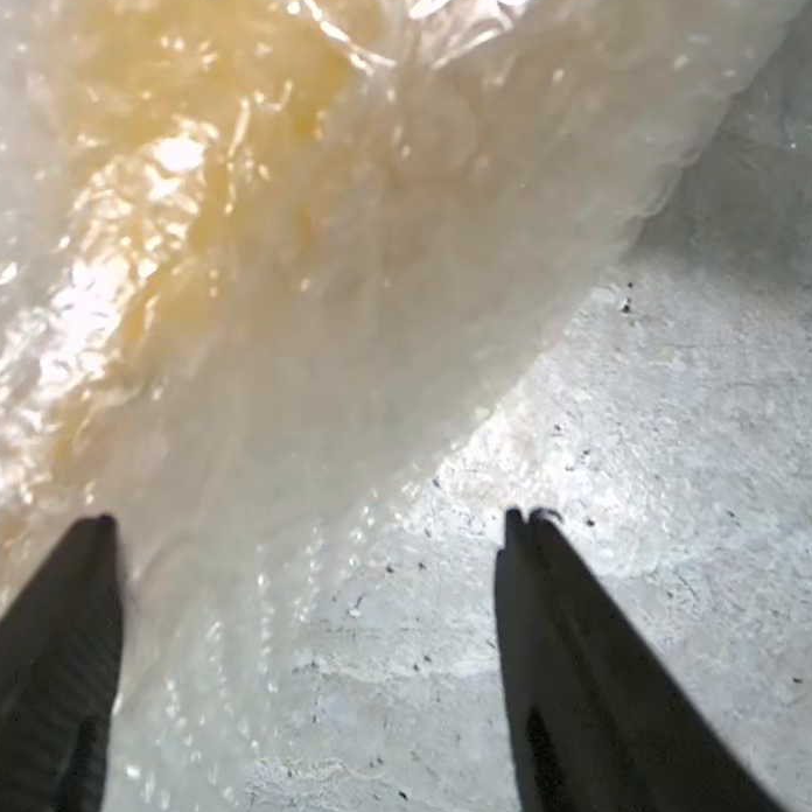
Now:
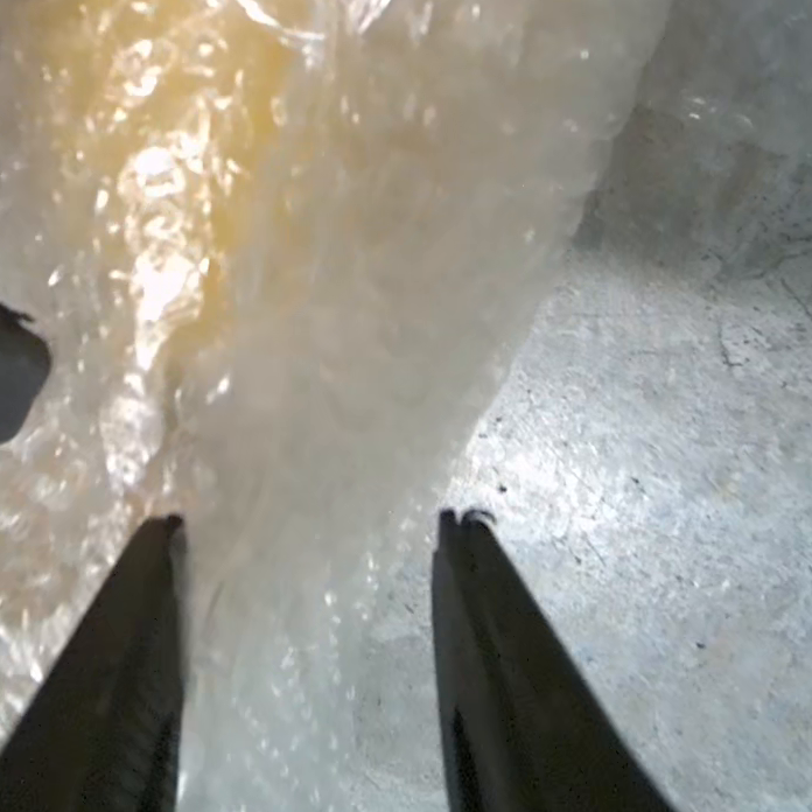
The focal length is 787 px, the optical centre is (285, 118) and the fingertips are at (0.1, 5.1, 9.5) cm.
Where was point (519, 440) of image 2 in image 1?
[608, 473]
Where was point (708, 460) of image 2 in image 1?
[807, 493]
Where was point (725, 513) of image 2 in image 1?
out of view
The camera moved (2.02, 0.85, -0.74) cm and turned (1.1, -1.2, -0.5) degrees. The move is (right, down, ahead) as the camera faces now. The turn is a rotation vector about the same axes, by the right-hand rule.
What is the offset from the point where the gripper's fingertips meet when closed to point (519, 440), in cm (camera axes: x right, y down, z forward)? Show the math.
In image 1: (608, 473)
Lens distortion: small
Without the rotation = (608, 473) rotated by (-1.1, 1.2, 0.5) degrees = (627, 498)
Disparity in x = 627 - 519 = 108 px
Pixels from centre = 627 - 285 = 342 px
Depth = (focal length · move right - pixels from centre · move ahead) / disparity = (787 · 2.02 - 342 · (-0.74)) / 108 = (1589.74 - (-253.08)) / 108 = 1842.82 / 108 = 17.1 cm
Right of the camera ≈ 5.1 cm
Down from the camera ≈ 6.5 cm
Offset = (right, down, depth) - fingertips = (5.1, 6.5, 17.1) - (0.1, 5.1, 9.5) = (5.0, 1.4, 7.6) cm
Between the fingers? no
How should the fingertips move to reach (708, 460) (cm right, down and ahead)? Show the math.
In image 1: (807, 493)
Lens distortion: small
Without the rotation = (807, 493) rotated by (-1.1, 1.2, 0.5) degrees = (833, 522)
Disparity in x = 833 - 708 = 125 px
Pixels from centre = 833 - 285 = 548 px
Depth = (focal length · move right - pixels from centre · move ahead) / disparity = (787 · 2.02 - 548 · (-0.74)) / 125 = (1589.74 - (-405.52)) / 125 = 1995.26 / 125 = 16.0 cm
Right of the camera ≈ 8.6 cm
Down from the camera ≈ 6.5 cm
Offset = (right, down, depth) - fingertips = (8.6, 6.5, 16.0) - (0.1, 5.1, 9.5) = (8.5, 1.4, 6.5) cm
Between the fingers? no
